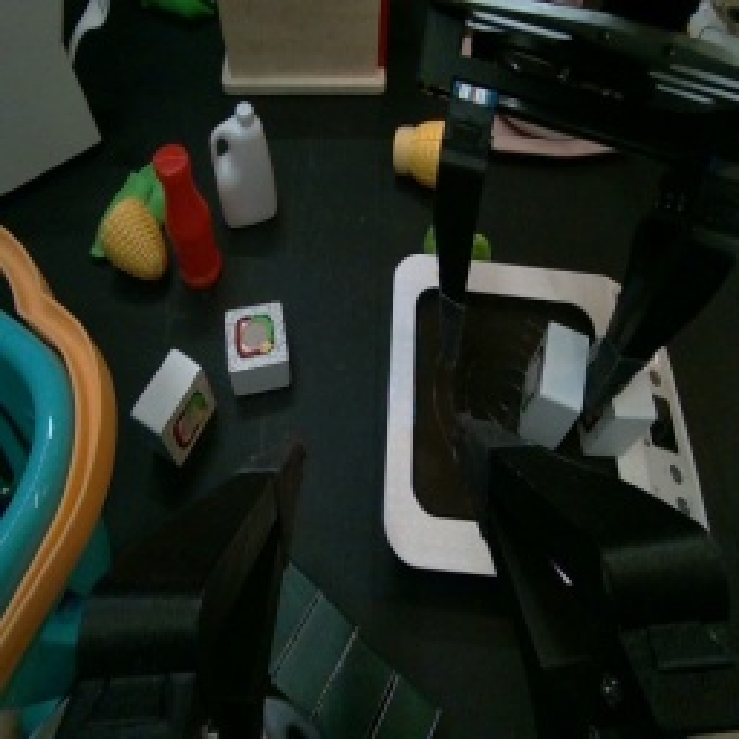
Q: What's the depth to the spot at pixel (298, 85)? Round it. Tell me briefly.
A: The spot at pixel (298, 85) sits 0.42 meters from the camera.
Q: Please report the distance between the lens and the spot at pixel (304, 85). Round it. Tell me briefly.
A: The spot at pixel (304, 85) sits 0.42 meters from the camera.
